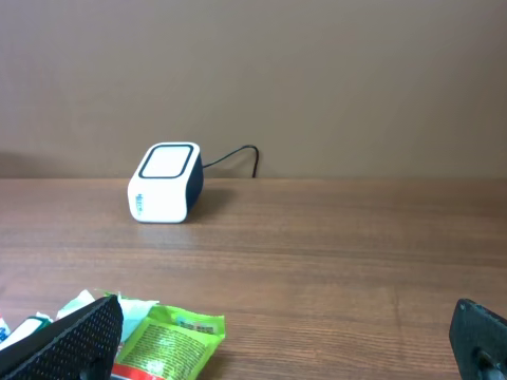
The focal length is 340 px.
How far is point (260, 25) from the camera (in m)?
0.531
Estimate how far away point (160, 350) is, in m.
0.258
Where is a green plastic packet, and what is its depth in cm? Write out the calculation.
Pixel: (168, 348)
Edges: (128, 339), (211, 355)
Apparent size = √((211 - 128)² + (355 - 339)²) = 85 px
True size ≈ 6.5 cm
Depth = focal length · true size / apparent size = 340 · 6.5 / 85 = 26.0 cm
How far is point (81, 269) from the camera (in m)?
0.416
